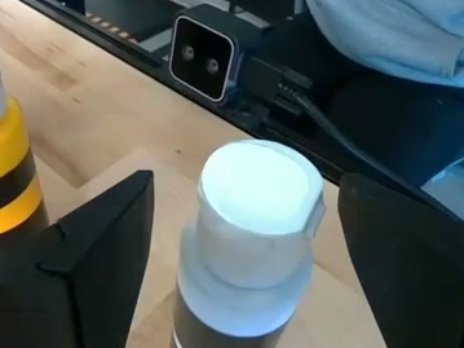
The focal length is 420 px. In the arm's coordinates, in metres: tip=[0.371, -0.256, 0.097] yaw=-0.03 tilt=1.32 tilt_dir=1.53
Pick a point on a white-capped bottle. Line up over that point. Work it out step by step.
White-capped bottle: at (246, 239)
Spot straight below the gripper: (250, 199)
Offset right in the image ≈ -0.003 m
Offset up in the image ≈ -0.024 m
Image right, in the arm's axes = (cos(yaw), sin(yaw)) = (cos(-0.03), sin(-0.03)) = (1.000, -0.030)
Image up, in the arm's axes = (-sin(yaw), cos(yaw)) = (0.030, 1.000)
Move = offset right * image right + offset up * image up = -0.003 * (1.000, -0.030) + (-0.024) * (0.030, 1.000) = (-0.004, -0.024) m
New position = tip + move = (0.371, -0.256) + (-0.004, -0.024) = (0.367, -0.280) m
Distance to move = sqrt((-0.004)^2 + (-0.024)^2) = 0.024 m
Lined up to begin with (within 0.02 m)? 0.024 >= 0.02, so no
